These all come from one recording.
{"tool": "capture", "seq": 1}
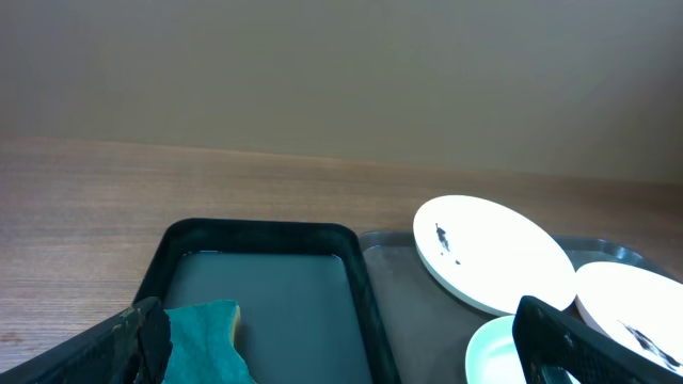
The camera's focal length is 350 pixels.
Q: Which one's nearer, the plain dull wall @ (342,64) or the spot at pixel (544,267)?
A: the spot at pixel (544,267)
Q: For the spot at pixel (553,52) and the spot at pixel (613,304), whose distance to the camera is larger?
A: the spot at pixel (553,52)
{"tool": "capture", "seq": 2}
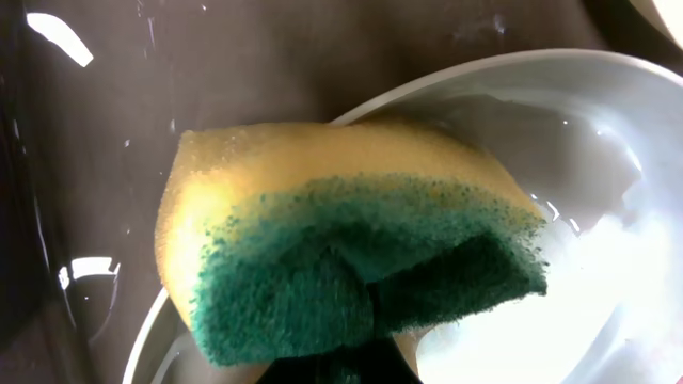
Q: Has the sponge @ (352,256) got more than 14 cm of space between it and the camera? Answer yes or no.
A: no
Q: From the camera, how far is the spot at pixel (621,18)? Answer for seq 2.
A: 8.7 cm
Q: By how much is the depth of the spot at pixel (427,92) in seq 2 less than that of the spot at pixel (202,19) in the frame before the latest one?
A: 41.5 cm
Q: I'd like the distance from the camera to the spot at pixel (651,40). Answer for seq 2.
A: 9.0 cm
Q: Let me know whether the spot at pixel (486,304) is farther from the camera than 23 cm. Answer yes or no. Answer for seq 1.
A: yes
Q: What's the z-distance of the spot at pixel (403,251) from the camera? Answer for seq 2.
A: 6.4 cm
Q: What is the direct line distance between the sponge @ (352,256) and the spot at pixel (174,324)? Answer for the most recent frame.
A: 5.6 cm
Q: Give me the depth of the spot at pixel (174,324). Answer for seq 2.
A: 8.9 cm
